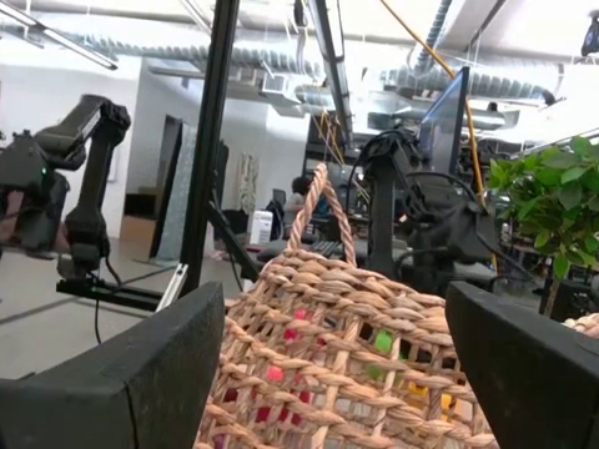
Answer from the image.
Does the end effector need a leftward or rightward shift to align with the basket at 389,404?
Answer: Right.
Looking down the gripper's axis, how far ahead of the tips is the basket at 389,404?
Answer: 5.6 cm.
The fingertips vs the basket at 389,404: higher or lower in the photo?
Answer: Higher.
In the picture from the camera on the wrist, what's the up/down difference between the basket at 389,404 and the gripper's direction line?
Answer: Down: 9.1 cm.
